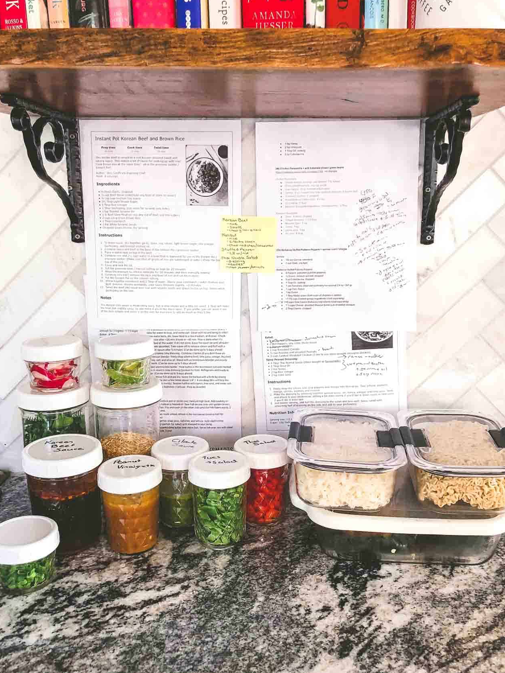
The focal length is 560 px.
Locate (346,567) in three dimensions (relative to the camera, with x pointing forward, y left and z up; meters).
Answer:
(0.85, -0.14, -0.35)

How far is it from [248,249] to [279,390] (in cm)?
27

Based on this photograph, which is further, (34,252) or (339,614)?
(34,252)

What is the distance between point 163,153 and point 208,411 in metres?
0.49

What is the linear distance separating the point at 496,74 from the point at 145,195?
0.60 m

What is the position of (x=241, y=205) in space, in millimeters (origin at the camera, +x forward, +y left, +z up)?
(1038, 20, 240)

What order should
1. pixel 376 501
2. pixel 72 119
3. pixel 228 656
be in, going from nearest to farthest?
pixel 228 656 → pixel 376 501 → pixel 72 119

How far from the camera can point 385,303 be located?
1.05 meters

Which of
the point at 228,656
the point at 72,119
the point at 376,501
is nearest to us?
the point at 228,656

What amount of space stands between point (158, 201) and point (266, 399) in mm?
421

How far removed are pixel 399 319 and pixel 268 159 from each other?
0.38 meters

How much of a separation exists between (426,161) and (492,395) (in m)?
0.45

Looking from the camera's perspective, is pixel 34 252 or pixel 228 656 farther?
pixel 34 252

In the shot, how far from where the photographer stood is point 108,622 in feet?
2.42

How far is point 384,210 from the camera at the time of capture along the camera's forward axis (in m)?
1.02

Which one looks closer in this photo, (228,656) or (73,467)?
(228,656)

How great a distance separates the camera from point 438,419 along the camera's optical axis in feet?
3.26

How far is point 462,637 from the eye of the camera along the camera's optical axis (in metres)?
0.70

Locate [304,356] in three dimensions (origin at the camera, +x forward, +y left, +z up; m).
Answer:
(1.07, -0.10, -0.04)

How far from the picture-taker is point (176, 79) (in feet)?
2.42

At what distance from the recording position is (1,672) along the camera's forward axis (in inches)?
26.0

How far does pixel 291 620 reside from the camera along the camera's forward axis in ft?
2.42

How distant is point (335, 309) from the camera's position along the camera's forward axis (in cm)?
106
